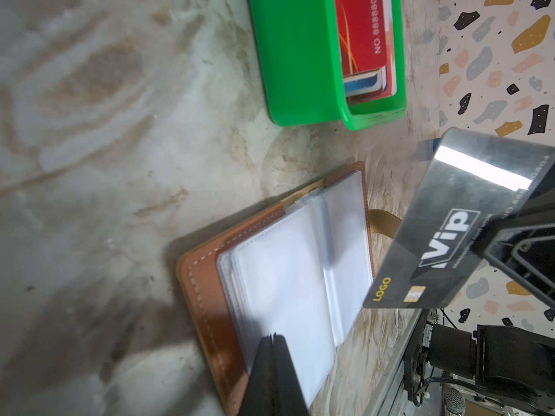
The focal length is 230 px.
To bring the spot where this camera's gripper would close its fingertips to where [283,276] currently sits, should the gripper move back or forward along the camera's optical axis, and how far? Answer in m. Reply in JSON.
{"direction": "forward", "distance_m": 0.018}

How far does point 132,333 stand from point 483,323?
824 mm

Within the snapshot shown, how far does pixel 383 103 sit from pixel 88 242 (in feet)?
0.51

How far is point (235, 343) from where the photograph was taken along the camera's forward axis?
0.09 meters

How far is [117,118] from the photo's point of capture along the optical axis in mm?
67

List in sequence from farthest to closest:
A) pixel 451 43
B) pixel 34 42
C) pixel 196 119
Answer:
pixel 451 43 > pixel 196 119 > pixel 34 42

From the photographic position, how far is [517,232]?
107 mm

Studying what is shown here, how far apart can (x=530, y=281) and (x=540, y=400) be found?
318 millimetres

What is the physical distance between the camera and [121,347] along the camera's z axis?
66mm

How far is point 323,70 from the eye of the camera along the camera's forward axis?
8.4 centimetres

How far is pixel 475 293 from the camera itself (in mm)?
607

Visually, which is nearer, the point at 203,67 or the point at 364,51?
the point at 203,67

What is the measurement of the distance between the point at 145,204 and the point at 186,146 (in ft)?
0.08

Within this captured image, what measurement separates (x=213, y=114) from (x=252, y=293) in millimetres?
68

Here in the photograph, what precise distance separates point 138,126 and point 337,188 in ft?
0.38

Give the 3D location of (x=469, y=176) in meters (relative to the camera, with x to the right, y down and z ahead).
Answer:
(0.075, -0.011, 0.094)

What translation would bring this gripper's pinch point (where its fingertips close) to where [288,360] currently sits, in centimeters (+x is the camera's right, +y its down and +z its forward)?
(0.6, -0.7, -1.5)

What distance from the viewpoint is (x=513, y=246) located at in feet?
0.35

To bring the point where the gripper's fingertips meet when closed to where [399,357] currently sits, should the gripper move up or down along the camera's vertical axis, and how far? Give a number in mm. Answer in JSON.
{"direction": "down", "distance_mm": 127}

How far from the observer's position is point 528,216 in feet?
0.35

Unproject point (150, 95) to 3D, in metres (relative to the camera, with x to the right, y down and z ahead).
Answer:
(-0.040, -0.033, 0.074)

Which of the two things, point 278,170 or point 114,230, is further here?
point 278,170

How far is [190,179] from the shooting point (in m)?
0.08

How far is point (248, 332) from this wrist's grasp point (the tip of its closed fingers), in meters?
0.01

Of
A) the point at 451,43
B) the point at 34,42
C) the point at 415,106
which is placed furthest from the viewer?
the point at 451,43

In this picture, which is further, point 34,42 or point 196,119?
point 196,119

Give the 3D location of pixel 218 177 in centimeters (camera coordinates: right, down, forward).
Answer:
(-2.4, -1.1, 9.3)
